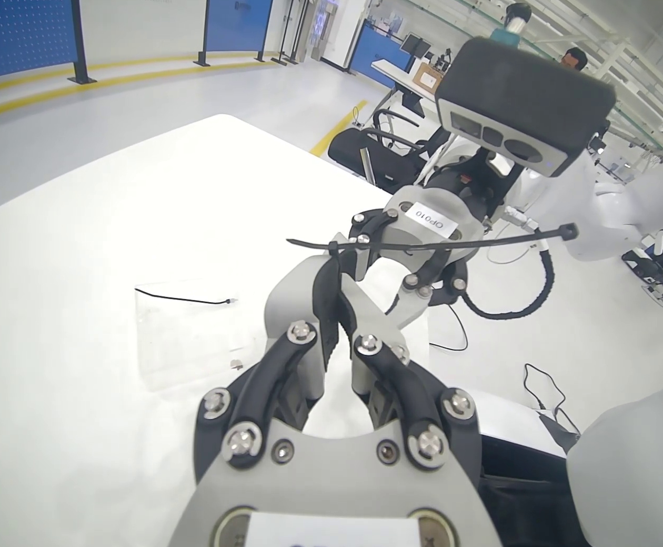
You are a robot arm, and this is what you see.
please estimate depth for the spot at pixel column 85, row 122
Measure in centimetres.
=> 141.5 centimetres
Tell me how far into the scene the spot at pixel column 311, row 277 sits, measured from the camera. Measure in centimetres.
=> 10.2 centimetres
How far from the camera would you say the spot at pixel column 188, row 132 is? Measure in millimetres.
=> 527 millimetres
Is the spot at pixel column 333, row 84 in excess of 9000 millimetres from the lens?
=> no
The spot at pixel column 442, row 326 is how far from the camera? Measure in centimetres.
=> 134.2 centimetres
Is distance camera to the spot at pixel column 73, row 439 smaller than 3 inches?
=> no
